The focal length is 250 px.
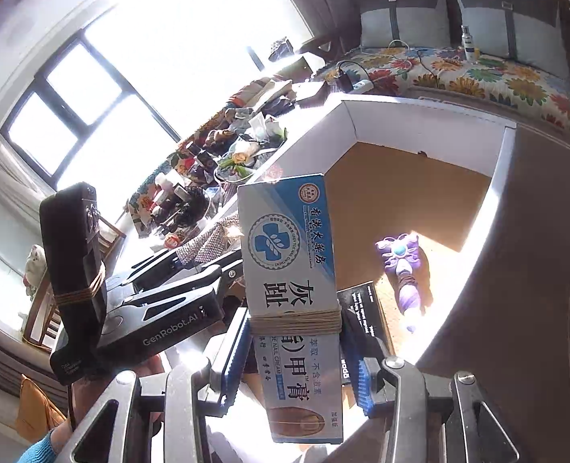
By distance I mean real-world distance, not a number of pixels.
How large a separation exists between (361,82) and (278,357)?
1143 millimetres

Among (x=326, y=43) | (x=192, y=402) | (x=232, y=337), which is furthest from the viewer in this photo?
(x=326, y=43)

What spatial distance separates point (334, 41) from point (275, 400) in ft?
5.656

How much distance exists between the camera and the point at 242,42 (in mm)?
1760

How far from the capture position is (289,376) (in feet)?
0.312

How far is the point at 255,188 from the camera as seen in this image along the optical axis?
10.0 cm

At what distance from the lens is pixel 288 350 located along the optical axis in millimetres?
96

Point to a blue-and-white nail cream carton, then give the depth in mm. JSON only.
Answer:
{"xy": [289, 257], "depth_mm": 96}

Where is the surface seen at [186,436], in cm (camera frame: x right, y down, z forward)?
(-2.3, 4.6, 3.9)

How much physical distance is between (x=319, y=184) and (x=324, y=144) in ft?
1.305

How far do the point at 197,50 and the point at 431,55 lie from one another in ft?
6.026

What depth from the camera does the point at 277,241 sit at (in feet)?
0.318

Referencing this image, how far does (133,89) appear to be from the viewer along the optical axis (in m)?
1.539

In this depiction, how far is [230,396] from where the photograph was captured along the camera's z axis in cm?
6.4

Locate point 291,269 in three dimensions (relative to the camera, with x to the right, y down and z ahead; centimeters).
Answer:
(0.3, 1.5, 9.6)

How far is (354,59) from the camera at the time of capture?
1150 mm

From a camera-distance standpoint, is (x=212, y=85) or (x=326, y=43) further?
(x=212, y=85)

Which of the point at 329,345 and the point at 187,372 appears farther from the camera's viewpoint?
the point at 329,345
